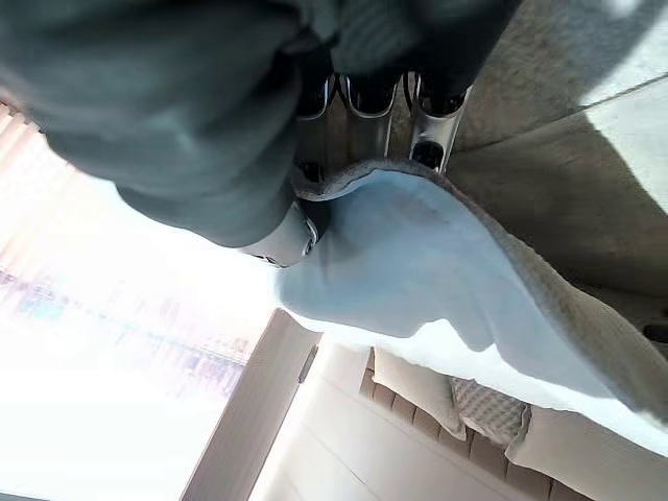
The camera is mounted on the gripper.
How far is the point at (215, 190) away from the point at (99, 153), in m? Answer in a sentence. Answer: Measured point to point, the point at (215, 190) and the point at (99, 153) are 0.019 m apart.
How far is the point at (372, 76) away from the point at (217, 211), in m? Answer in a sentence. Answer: Measured point to point, the point at (372, 76) and the point at (217, 211) are 0.053 m apart.
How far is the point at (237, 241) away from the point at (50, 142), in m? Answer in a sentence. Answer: Measured point to point, the point at (237, 241) and the point at (50, 142) are 0.039 m apart.
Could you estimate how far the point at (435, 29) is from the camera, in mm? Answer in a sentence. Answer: Relative to the camera, the point at (435, 29) sits at a depth of 63 mm.
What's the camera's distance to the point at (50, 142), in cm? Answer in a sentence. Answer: The depth of the point at (50, 142) is 5.7 cm.
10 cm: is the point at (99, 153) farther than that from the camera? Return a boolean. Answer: False
